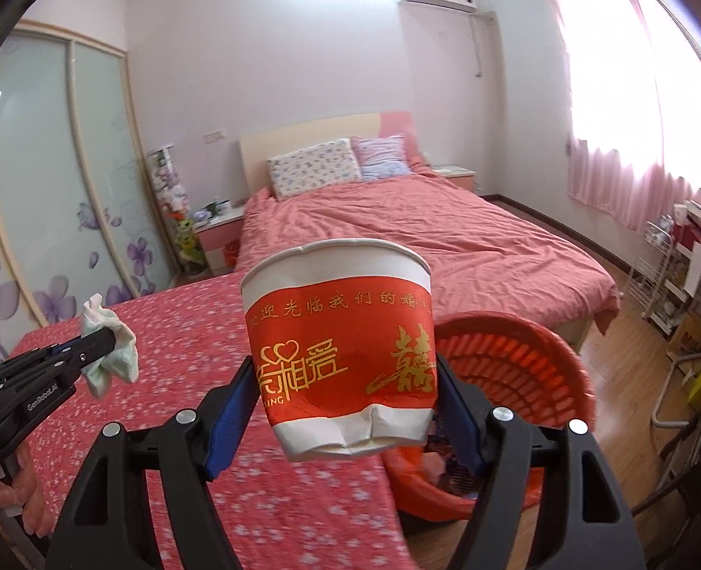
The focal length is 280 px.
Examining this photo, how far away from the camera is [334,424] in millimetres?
84

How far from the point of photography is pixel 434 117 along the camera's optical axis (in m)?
2.183

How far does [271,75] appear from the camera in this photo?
1706mm

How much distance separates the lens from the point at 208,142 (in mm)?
1841

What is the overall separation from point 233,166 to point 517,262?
2097 millimetres

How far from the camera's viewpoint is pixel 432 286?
31.88 inches

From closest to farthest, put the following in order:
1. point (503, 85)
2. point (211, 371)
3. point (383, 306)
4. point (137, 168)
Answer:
point (383, 306)
point (211, 371)
point (137, 168)
point (503, 85)

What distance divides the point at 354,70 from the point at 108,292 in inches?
94.32

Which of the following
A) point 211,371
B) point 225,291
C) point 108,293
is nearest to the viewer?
point 211,371

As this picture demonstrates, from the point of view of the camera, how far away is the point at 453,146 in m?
2.363

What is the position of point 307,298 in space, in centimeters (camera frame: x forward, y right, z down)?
(9.8, -1.5, 0.5)

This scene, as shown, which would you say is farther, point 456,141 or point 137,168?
point 456,141

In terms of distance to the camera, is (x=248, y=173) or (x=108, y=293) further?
(x=248, y=173)

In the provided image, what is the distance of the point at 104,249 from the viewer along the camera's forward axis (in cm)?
121.2

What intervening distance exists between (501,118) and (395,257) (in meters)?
3.134

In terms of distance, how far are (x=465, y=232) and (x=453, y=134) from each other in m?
1.757

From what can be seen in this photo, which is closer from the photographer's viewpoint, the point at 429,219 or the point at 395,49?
the point at 429,219

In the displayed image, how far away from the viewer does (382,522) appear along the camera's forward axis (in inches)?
6.35

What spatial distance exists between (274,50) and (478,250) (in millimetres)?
2111

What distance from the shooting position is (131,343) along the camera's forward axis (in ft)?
0.512

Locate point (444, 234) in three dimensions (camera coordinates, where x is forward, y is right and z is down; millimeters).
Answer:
(1151, 401, -215)

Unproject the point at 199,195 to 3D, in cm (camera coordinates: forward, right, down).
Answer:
(202.7, -125.1, -74.9)

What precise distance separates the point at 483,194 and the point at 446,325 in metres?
2.855
